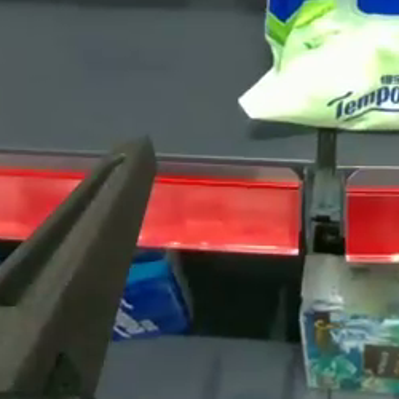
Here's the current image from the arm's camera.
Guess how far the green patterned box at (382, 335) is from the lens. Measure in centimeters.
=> About 43.9 cm from the camera.
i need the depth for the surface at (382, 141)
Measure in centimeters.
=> The camera is 24.9 cm from the surface at (382, 141).
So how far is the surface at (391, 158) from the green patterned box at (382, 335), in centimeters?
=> Approximately 25.1 cm.
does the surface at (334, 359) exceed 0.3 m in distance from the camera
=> Yes.
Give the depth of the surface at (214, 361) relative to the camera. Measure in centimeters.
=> Roughly 63.7 cm from the viewpoint.
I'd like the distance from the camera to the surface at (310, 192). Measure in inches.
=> Estimated at 9.8 in.
